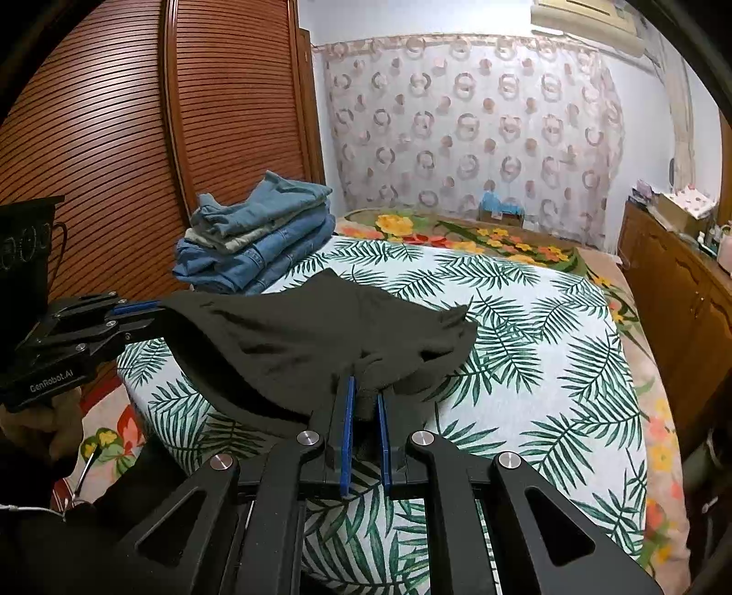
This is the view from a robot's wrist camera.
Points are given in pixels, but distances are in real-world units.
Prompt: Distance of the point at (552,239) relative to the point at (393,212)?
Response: about 34.2 inches

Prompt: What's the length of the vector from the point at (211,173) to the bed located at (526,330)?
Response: about 40.7 inches

